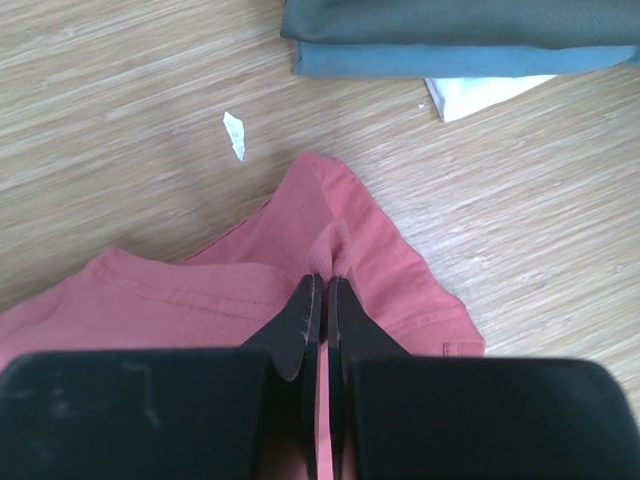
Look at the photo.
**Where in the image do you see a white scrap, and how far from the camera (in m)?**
<234, 134>, 0.266 meters

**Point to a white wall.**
The camera can't see the white wall from here.

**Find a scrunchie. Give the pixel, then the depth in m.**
I can't find the scrunchie in this picture.

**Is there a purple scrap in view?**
No

